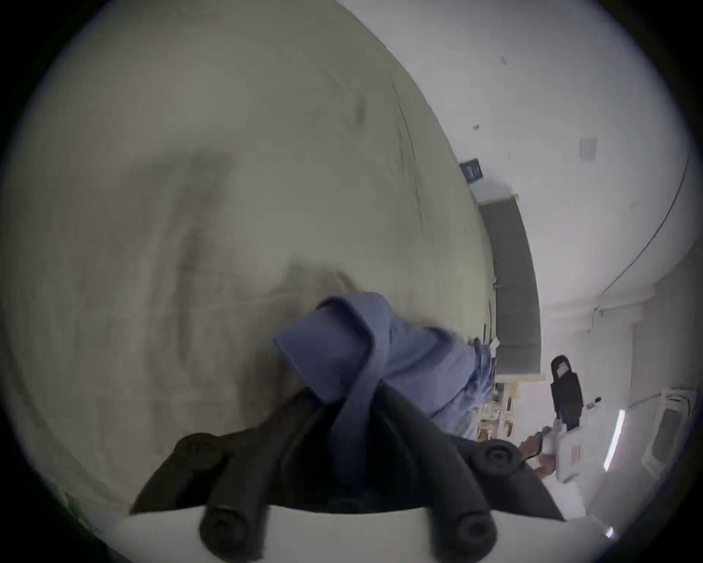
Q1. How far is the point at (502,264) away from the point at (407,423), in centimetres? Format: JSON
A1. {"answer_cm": 133.0}

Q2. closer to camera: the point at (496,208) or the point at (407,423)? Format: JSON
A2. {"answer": "point at (407,423)"}

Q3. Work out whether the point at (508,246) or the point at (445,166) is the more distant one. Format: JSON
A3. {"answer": "point at (508,246)"}

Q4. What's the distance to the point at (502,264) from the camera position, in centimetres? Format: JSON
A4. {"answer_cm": 104.2}

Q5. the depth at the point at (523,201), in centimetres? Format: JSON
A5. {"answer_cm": 114.9}

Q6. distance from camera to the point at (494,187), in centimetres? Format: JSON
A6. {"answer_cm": 113.4}

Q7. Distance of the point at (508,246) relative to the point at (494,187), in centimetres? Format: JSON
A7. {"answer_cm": 45.6}

